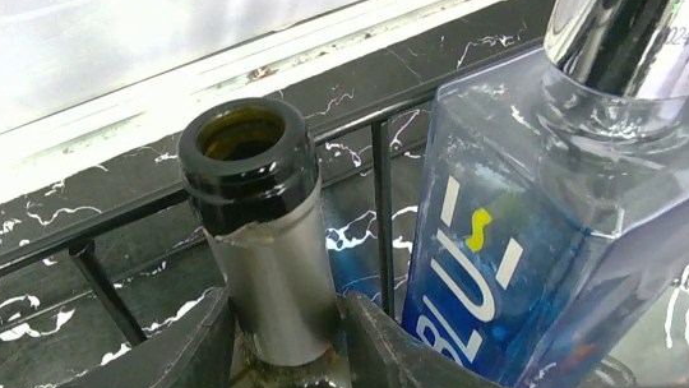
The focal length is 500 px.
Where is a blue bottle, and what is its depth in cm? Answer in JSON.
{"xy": [567, 206], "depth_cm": 10.6}
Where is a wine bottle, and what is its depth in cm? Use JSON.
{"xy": [249, 162], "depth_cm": 9.6}
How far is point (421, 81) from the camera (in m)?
0.363
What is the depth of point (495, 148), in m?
0.117
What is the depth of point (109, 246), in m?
0.315
